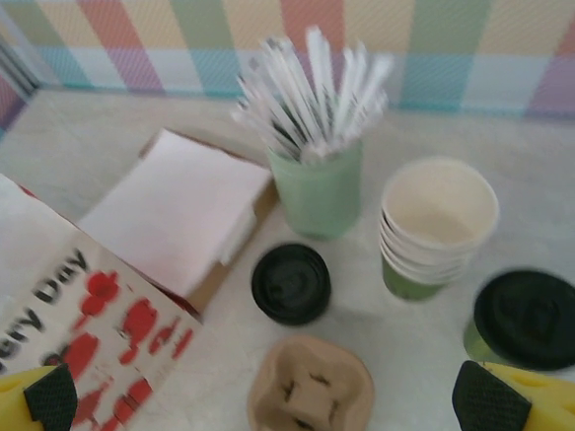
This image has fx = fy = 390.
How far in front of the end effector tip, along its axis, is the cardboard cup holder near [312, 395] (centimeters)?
About 20.7 centimeters.

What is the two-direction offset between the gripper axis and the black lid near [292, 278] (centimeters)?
Right by 3.7 centimeters / down by 16.9 centimeters.

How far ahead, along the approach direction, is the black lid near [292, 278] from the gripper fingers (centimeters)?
About 31.7 centimeters.

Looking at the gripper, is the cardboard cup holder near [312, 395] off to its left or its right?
Right.

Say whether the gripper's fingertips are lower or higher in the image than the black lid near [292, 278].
Lower.

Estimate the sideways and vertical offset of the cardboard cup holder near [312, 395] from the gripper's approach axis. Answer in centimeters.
Right by 5.1 centimeters / down by 23.6 centimeters.

